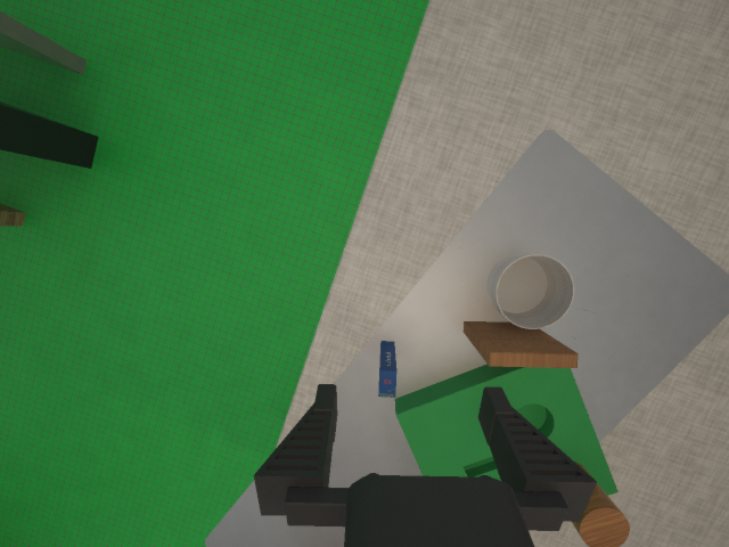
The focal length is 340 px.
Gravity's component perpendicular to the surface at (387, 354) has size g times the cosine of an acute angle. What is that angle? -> 90°
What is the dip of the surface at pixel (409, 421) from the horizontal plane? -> 0°
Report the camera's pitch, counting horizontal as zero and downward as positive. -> 82°
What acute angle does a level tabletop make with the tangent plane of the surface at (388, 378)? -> 1°
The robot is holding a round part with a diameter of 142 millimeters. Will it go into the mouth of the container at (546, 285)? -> No
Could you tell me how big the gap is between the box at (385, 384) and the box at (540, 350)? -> 73 millimeters
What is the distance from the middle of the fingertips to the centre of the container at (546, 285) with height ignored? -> 125 millimeters
